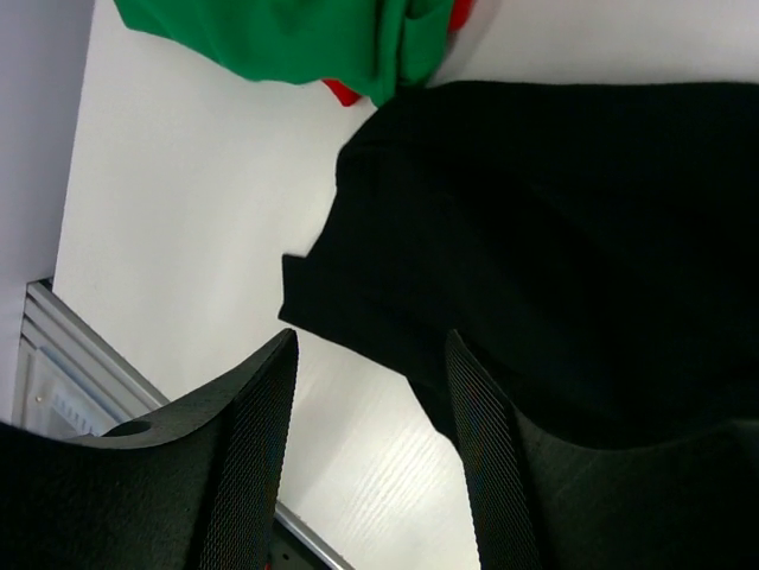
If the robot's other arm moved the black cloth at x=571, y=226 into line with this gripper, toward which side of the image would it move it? Left
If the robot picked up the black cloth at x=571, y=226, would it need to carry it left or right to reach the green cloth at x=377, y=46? Left
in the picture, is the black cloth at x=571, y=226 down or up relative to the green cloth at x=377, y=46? Down
